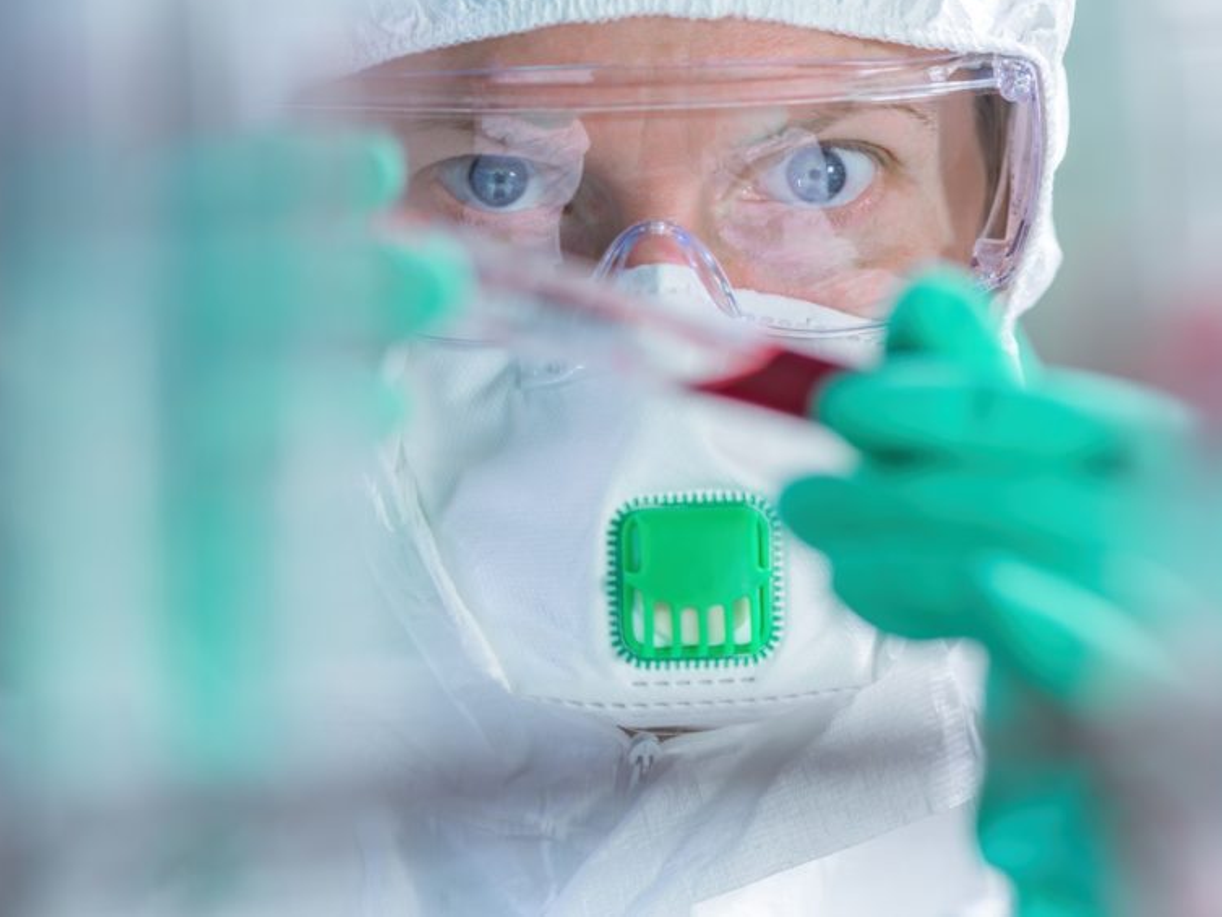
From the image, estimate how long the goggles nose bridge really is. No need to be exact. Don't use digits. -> Three centimetres
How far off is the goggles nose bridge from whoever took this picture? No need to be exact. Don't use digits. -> Forty-eight centimetres
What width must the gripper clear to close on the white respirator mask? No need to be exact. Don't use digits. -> Eleven centimetres
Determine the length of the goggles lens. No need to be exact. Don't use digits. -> Fifteen centimetres
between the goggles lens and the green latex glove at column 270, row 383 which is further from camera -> The goggles lens
